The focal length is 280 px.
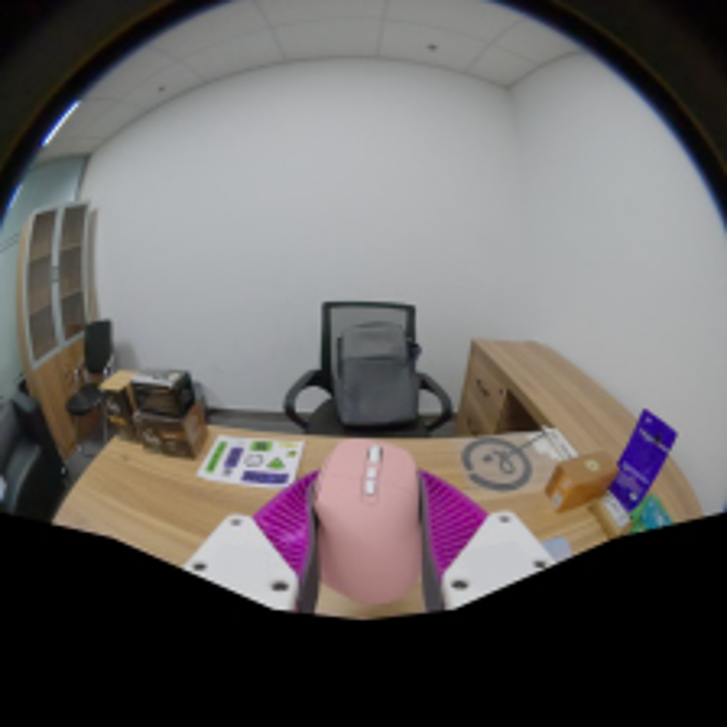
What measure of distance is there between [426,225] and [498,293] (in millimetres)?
627

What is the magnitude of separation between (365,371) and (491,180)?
144.0cm

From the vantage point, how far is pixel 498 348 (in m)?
1.214

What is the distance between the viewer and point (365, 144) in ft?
4.210

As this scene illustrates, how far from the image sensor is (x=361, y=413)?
3.514 feet

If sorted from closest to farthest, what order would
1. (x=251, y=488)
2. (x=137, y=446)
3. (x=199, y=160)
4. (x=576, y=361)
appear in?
1. (x=251, y=488)
2. (x=137, y=446)
3. (x=576, y=361)
4. (x=199, y=160)

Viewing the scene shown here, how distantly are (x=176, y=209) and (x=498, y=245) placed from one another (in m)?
2.095

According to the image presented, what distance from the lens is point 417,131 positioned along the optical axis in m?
1.247

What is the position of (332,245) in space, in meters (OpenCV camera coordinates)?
(-0.178, -0.671, 1.514)

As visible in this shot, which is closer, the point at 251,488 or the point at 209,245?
the point at 251,488

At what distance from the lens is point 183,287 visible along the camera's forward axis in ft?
5.079

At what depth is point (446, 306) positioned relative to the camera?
65.70 inches

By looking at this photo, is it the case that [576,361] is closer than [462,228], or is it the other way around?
[576,361]

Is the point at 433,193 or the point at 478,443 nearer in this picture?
the point at 478,443

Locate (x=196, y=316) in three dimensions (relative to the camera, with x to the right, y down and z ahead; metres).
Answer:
(-1.109, -0.308, 1.628)

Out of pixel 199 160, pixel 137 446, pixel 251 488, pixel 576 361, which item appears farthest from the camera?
pixel 199 160

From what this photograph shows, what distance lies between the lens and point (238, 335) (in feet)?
5.552

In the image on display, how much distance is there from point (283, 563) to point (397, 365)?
3.539 feet

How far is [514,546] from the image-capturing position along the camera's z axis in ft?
0.228

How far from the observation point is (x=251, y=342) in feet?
5.618

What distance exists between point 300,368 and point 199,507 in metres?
1.437

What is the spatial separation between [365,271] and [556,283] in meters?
1.096

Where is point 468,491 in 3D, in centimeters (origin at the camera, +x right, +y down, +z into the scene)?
(19.0, 23.2, 45.1)
